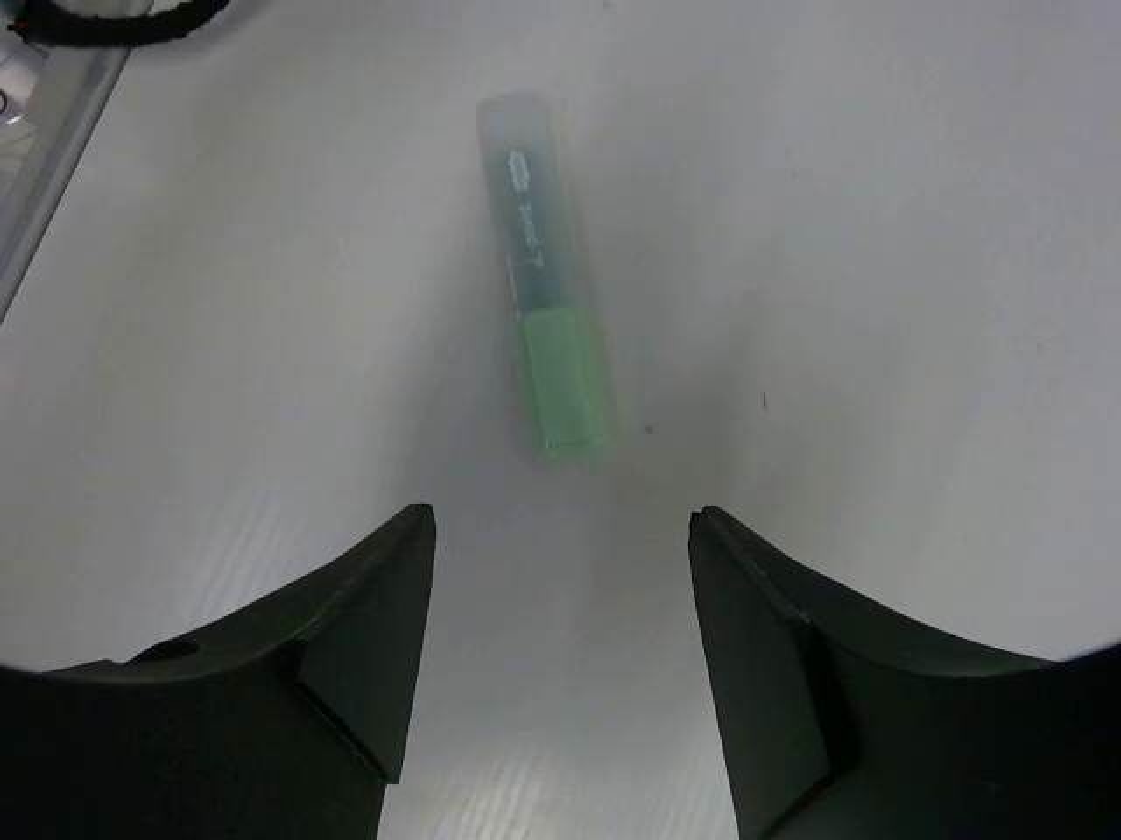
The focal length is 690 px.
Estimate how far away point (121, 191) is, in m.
0.226
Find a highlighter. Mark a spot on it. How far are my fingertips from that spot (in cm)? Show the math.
Where the fingertips would meet: pixel (560, 528), depth ~ 14.9 cm
Highlighter: pixel (547, 359), depth ~ 21.6 cm
Ahead = object depth - fingertip depth = 21.6 - 14.9 = 6.7 cm
Right of the fingertips ~ -0.5 cm
Down from the fingertips ~ -4.3 cm
Straight-line distance = sqrt(ahead**2 + right**2 + down**2) = sqrt(6.7**2 + (-0.5)**2 + (-4.3)**2) = 8.0 cm
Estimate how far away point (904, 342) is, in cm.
23.0
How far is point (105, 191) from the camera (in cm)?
22.6
